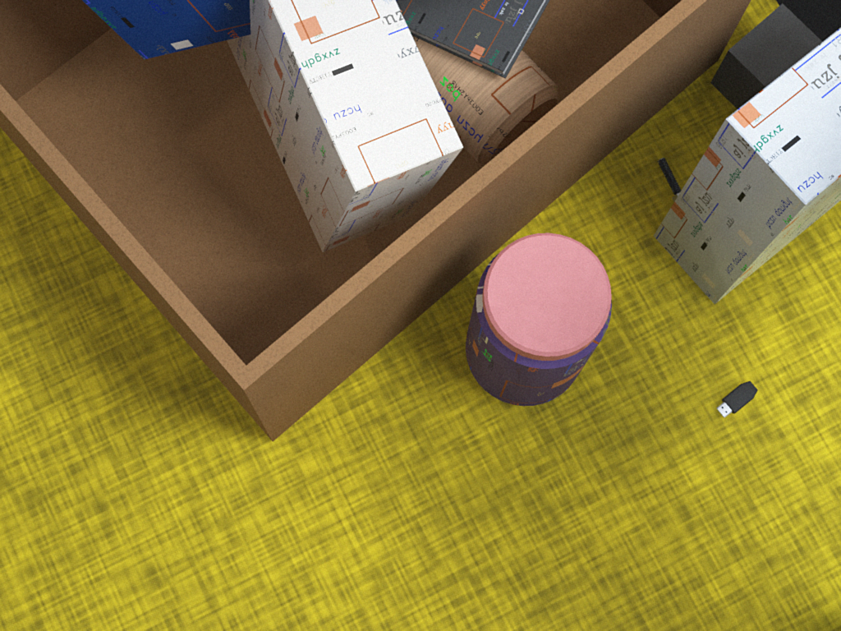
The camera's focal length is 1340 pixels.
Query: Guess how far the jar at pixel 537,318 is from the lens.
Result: I'd estimate 73.0 cm.
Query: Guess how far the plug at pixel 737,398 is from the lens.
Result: I'd estimate 85.8 cm.
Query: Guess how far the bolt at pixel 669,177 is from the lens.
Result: I'd estimate 89.3 cm.
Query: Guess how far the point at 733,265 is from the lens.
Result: I'd estimate 81.2 cm.
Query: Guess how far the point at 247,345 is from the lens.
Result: I'd estimate 86.3 cm.
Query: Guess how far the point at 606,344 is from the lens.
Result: I'd estimate 87.1 cm.
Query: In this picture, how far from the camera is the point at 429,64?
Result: I'd estimate 84.7 cm.
